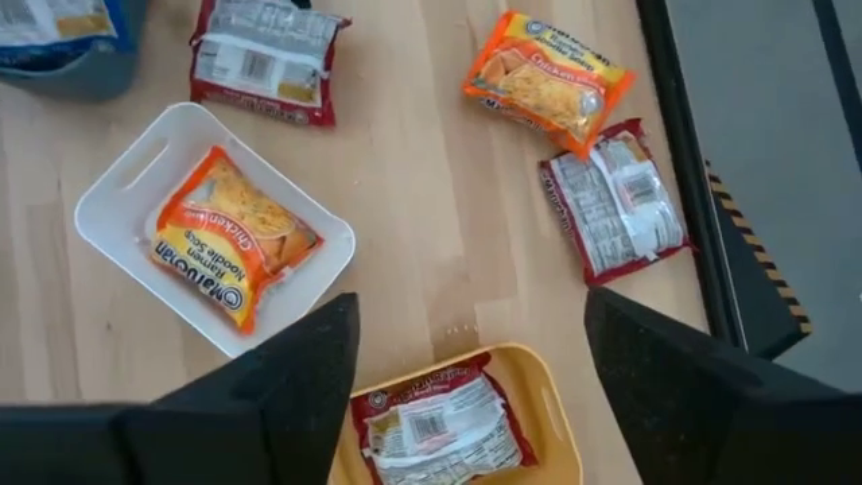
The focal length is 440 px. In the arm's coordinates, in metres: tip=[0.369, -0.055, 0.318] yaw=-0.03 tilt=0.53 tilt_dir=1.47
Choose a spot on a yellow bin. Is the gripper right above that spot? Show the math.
Yellow bin: at (516, 368)
Going straight down, the gripper lands at: (425, 314)
Offset right in the image ~ 0.086 m
Offset up in the image ~ -0.049 m
Image right, in the arm's axes = (cos(yaw), sin(yaw)) = (cos(-0.03), sin(-0.03)) = (1.000, -0.030)
Image up, in the arm's axes = (-sin(yaw), cos(yaw)) = (0.030, 1.000)
Move = offset right * image right + offset up * image up = 0.086 * (1.000, -0.030) + (-0.049) * (0.030, 1.000) = (0.085, -0.052) m
Target = tip + move = (0.369, -0.055) + (0.085, -0.052) = (0.454, -0.107) m
Distance to move = sqrt(0.085**2 + (-0.052)**2) = 0.100 m
Lined up (within 0.02 m)? 0.100 >= 0.02, so no
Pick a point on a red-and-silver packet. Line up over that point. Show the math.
Red-and-silver packet: at (261, 41)
Going straight down, the gripper lands at: (425, 314)
Offset right in the image ~ -0.158 m
Offset up in the image ~ 0.252 m
Image right, in the arm's axes = (cos(yaw), sin(yaw)) = (cos(-0.03), sin(-0.03)) = (1.000, -0.030)
Image up, in the arm's axes = (-sin(yaw), cos(yaw)) = (0.030, 1.000)
Move = offset right * image right + offset up * image up = -0.158 * (1.000, -0.030) + 0.252 * (0.030, 1.000) = (-0.150, 0.257) m
Target = tip + move = (0.369, -0.055) + (-0.150, 0.257) = (0.219, 0.202) m
Distance to move = sqrt((-0.150)**2 + 0.257**2) = 0.298 m
Lined up before moving (within 0.02 m)? 0.298 >= 0.02, so no
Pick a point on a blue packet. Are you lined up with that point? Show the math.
Blue packet: at (51, 28)
Going straight down, the gripper lands at: (425, 314)
Offset right in the image ~ -0.306 m
Offset up in the image ~ 0.224 m
Image right, in the arm's axes = (cos(yaw), sin(yaw)) = (cos(-0.03), sin(-0.03)) = (1.000, -0.030)
Image up, in the arm's axes = (-sin(yaw), cos(yaw)) = (0.030, 1.000)
Move = offset right * image right + offset up * image up = -0.306 * (1.000, -0.030) + 0.224 * (0.030, 1.000) = (-0.299, 0.233) m
Target = tip + move = (0.369, -0.055) + (-0.299, 0.233) = (0.070, 0.178) m
Distance to move = sqrt((-0.299)**2 + 0.233**2) = 0.379 m
Lined up (within 0.02 m)? 0.379 >= 0.02, so no
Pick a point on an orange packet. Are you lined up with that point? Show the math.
Orange packet: at (540, 78)
Going straight down, the gripper lands at: (425, 314)
Offset right in the image ~ 0.107 m
Offset up in the image ~ 0.223 m
Image right, in the arm's axes = (cos(yaw), sin(yaw)) = (cos(-0.03), sin(-0.03)) = (1.000, -0.030)
Image up, in the arm's axes = (-sin(yaw), cos(yaw)) = (0.030, 1.000)
Move = offset right * image right + offset up * image up = 0.107 * (1.000, -0.030) + 0.223 * (0.030, 1.000) = (0.114, 0.220) m
Target = tip + move = (0.369, -0.055) + (0.114, 0.220) = (0.483, 0.165) m
Distance to move = sqrt(0.114**2 + 0.220**2) = 0.248 m
Lined up (within 0.02 m)? 0.248 >= 0.02, so no
